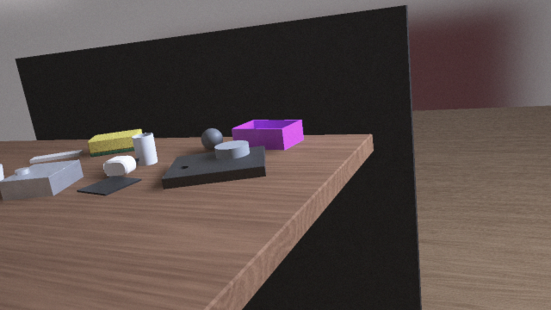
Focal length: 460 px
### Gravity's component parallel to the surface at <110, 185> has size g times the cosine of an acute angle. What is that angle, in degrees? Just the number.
90

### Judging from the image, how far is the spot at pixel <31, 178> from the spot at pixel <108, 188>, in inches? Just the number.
4

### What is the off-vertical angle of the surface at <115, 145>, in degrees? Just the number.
2

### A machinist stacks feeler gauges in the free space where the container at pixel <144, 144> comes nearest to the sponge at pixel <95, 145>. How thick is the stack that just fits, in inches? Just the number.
4

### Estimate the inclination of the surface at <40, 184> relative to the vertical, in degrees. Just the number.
0

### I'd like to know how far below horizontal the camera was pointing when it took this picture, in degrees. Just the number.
15

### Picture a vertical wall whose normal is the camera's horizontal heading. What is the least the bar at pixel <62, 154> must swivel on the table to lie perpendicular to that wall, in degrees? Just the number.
83

